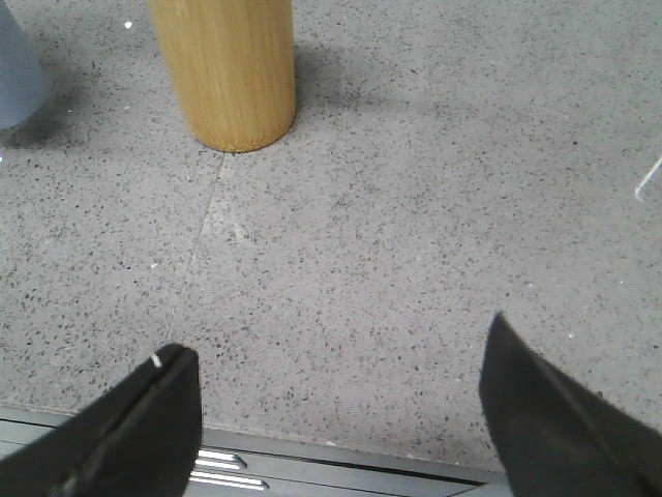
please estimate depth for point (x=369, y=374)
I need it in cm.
26.9 cm
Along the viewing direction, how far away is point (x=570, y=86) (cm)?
38.0 cm
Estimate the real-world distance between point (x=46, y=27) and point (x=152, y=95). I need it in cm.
12.5 cm
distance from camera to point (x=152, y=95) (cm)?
37.4 cm
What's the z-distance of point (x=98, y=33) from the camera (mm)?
409 mm
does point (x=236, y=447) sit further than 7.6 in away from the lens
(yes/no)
Yes
